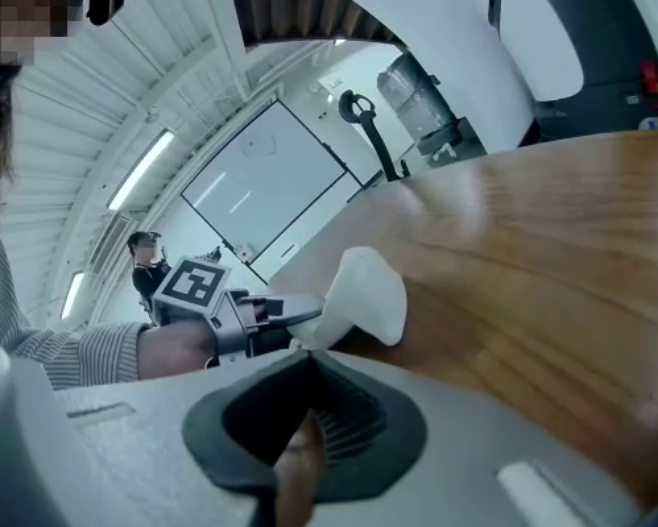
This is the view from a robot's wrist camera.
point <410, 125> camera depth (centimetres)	190.0
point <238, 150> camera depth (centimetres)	140.0
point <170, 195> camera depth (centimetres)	242.7
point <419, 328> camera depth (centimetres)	17.0
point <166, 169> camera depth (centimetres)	234.0
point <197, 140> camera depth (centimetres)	239.0
